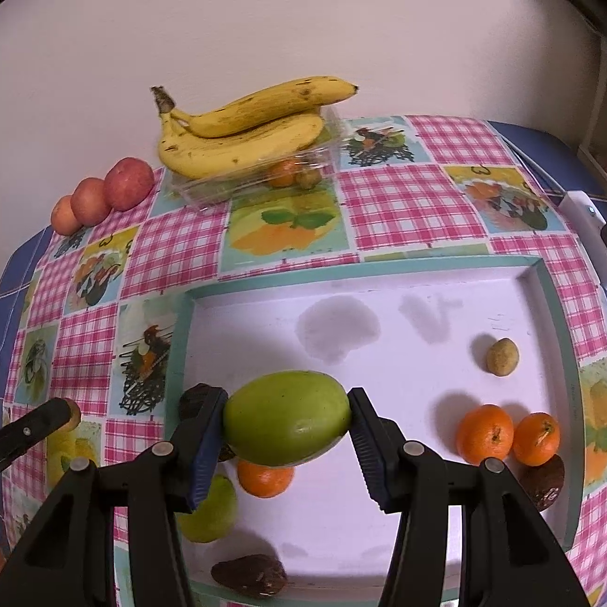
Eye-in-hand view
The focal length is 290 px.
**The large green fruit @ (287, 418): how wide?**
about 4.9 centimetres

**which one closer to camera, the white tray or the small brown fruit @ (502, 357)?**
the small brown fruit

**Find the distance between the small brown fruit @ (502, 357) and the white tray @ (379, 276).**
about 10.4 centimetres

**Depth of the large green fruit @ (287, 418) from the viewer?**
about 9.7 centimetres

